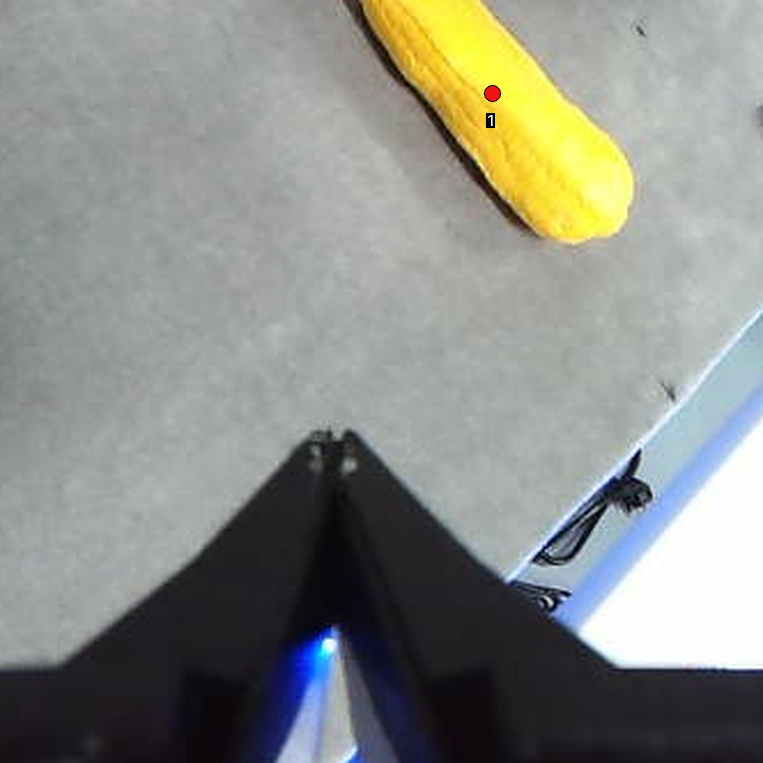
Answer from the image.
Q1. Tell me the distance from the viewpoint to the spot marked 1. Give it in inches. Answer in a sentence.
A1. The depth of the spot marked 1 is 14.8 inches.

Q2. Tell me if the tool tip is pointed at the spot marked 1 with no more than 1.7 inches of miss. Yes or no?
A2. No

